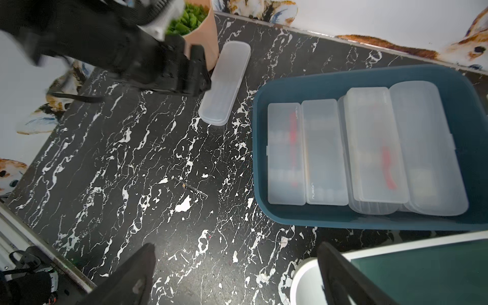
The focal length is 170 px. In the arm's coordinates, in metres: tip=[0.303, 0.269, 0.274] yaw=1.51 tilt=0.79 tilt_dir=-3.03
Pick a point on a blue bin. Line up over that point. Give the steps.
Blue bin: at (331, 85)
Where the gripper would land: (258, 225)
Offset right in the picture ~ 0.150 m
Offset up in the picture ~ 0.243 m
Picture right, in the arm's axes = (cos(yaw), sin(yaw)) = (cos(1.51), sin(1.51)) = (0.061, 0.998)
Picture up, in the arm's axes = (-sin(yaw), cos(yaw)) = (-0.998, 0.061)
Move = offset right * picture right + offset up * picture up = 0.150 * (0.061, 0.998) + 0.243 * (-0.998, 0.061) = (-0.233, 0.165) m
Target = tip + move = (0.303, 0.269) + (-0.233, 0.165) = (0.070, 0.434) m
Distance to move = sqrt((-0.233)**2 + 0.165**2) = 0.286 m
Already lined up (within 0.02 m)? 0.286 >= 0.02, so no
